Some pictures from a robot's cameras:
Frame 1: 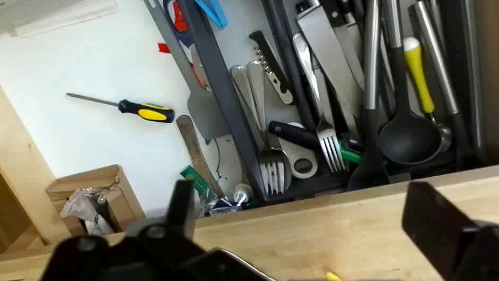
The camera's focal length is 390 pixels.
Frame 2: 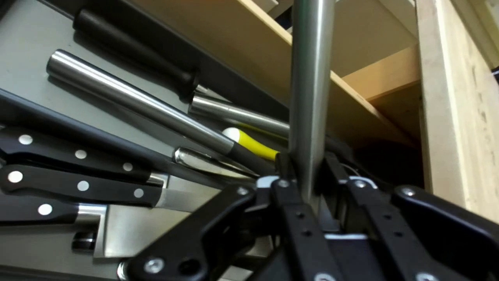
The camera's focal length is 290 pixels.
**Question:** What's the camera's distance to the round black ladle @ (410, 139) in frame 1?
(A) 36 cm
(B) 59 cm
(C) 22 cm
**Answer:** (B)

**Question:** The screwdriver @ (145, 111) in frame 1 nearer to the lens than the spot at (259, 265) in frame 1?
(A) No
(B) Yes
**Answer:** (A)

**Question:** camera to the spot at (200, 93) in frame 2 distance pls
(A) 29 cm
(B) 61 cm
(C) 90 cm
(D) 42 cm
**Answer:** (A)

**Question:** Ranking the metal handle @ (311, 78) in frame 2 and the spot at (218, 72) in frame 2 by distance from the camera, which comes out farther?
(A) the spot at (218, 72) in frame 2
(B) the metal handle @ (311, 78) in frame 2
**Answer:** (A)

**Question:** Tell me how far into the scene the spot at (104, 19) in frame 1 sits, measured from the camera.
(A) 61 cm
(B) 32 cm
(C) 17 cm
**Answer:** (A)

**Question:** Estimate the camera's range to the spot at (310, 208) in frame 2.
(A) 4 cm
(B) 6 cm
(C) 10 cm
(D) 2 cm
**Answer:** (C)

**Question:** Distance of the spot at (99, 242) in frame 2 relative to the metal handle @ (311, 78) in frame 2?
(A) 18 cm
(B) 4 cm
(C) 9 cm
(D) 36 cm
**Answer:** (A)

